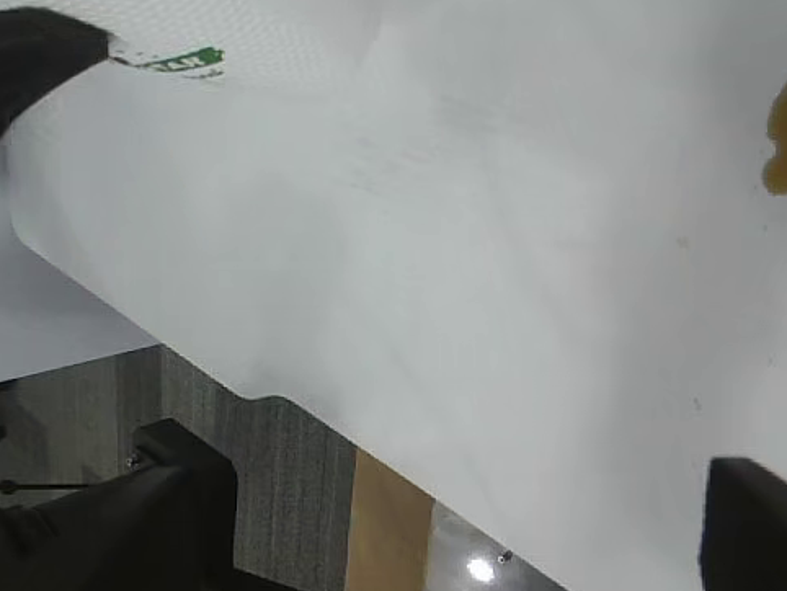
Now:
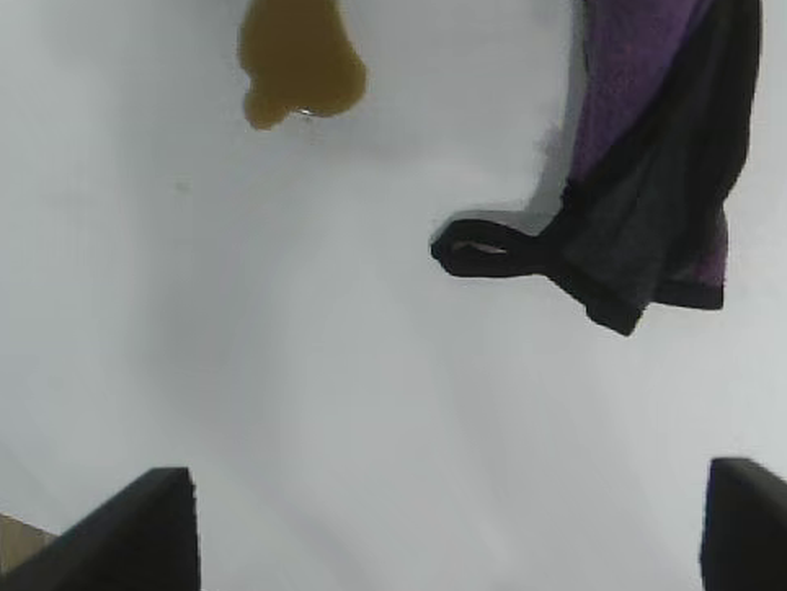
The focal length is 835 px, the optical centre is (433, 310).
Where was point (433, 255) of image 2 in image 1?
out of view
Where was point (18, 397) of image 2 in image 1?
[493, 413]
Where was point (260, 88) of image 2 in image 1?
[784, 156]
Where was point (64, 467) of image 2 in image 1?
[519, 483]
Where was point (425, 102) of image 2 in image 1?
out of view
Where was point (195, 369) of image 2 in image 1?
[662, 413]
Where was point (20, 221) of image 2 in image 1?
[528, 262]
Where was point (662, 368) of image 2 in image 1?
out of view
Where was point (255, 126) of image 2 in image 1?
[772, 191]
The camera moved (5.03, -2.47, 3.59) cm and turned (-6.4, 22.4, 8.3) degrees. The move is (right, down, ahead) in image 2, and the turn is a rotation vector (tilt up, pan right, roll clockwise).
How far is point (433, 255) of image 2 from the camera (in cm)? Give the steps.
Match in image 1: out of view, so can't triangulate
Depth ≈ 28.3 cm
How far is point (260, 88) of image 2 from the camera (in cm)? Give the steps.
Match in image 1: (784, 156)
Lens distortion: small
With the camera's turn undone = (784, 156) rotated by (6.4, -22.4, -8.3) degrees = (414, 48)
Shift in x = 414 − 260 = 154 px
Pixels from centre = 414 − 433 = -19 px
Depth = (focal length × move right − pixels from centre × move ahead) / shift = (835 × 5.03 − (-19) × 3.59) / 154 = (4200.05 − (-68.21)) / 154 = 4268.26 / 154 = 27.7 cm
